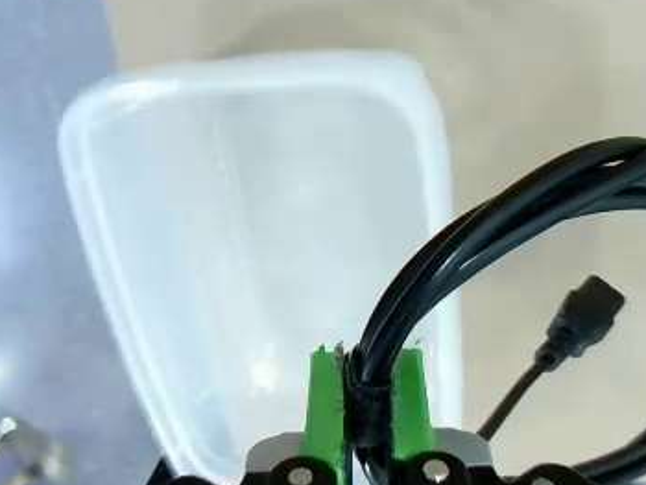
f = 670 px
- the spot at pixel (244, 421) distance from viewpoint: 51.4 cm.
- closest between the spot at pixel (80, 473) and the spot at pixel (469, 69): The spot at pixel (469, 69).
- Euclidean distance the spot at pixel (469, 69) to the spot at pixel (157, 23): 20.8 cm.
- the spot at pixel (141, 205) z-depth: 41.4 cm.
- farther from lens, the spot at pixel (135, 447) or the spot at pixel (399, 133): The spot at pixel (135, 447).
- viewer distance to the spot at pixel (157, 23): 42.4 cm.
